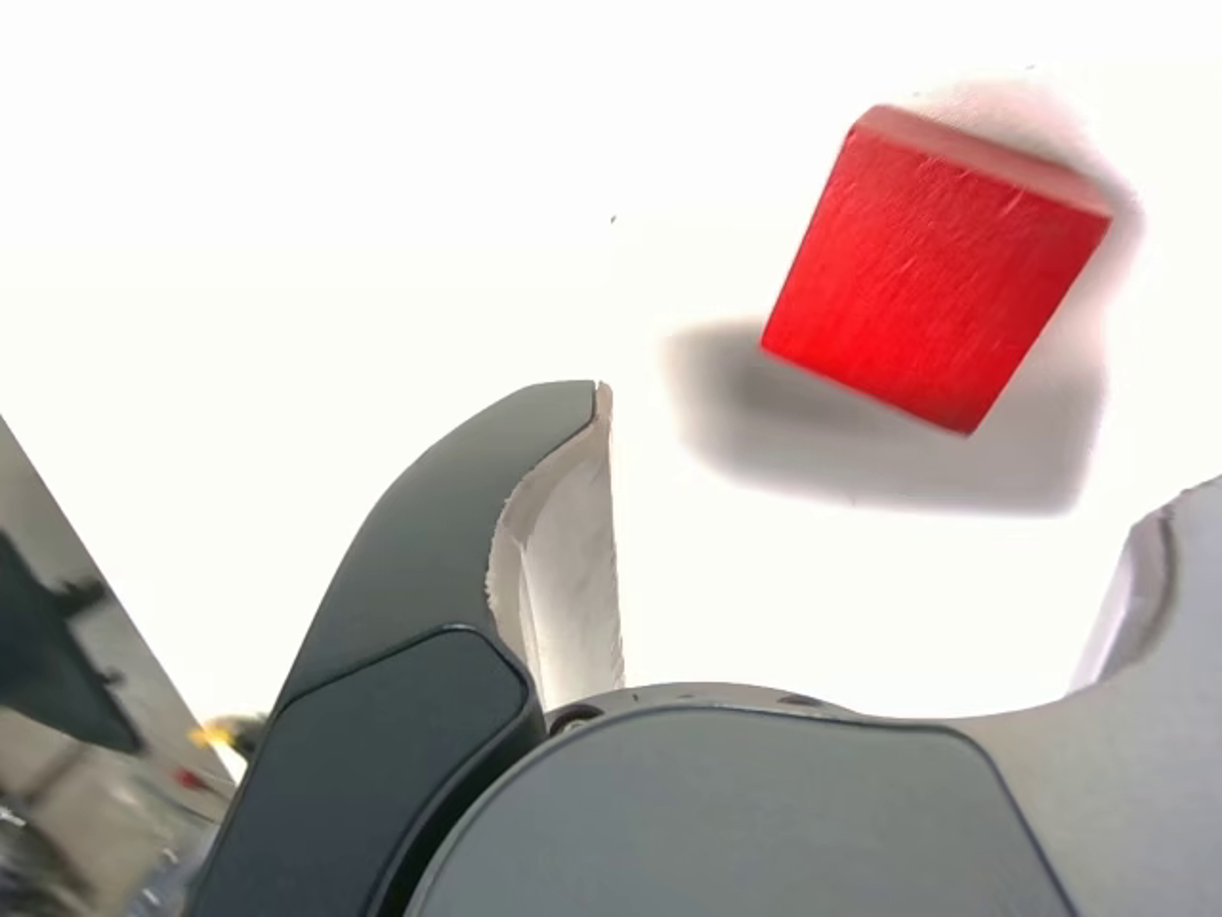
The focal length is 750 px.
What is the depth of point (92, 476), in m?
0.33
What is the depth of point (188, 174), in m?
0.23
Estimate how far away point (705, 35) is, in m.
0.15
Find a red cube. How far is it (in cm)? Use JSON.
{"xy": [936, 268], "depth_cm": 12.4}
